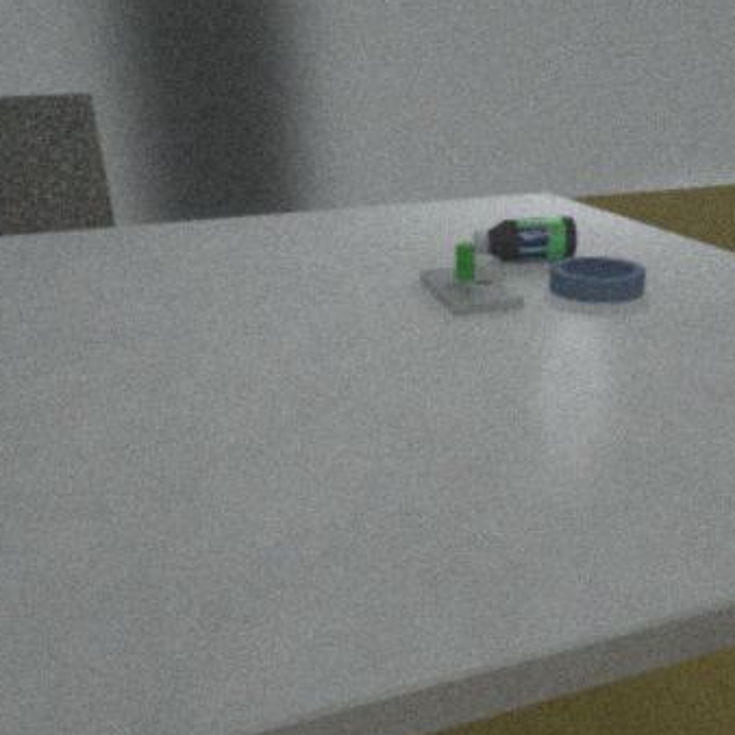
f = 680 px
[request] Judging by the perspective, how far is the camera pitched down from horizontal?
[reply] 24 deg
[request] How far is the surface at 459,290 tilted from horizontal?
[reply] 2 deg
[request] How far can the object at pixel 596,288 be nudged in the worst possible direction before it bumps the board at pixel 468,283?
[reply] 50 mm
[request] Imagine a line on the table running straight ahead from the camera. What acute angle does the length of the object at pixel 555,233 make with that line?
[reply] 87 deg
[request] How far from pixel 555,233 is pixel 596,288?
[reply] 156 mm
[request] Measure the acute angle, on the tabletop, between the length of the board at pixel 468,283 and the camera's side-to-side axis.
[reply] 79 deg
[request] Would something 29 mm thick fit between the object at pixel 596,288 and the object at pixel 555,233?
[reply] yes
